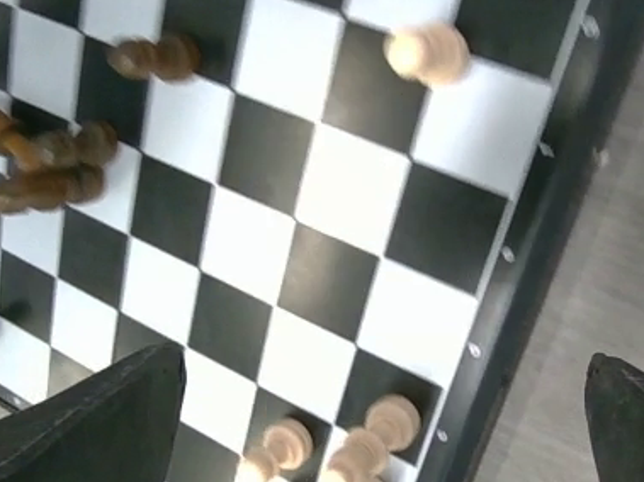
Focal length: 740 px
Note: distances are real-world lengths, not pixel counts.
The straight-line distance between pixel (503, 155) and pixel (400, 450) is 102mm.
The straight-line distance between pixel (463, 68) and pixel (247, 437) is 152mm.
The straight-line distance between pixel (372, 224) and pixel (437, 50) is 59mm.
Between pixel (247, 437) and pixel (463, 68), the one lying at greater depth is pixel (247, 437).
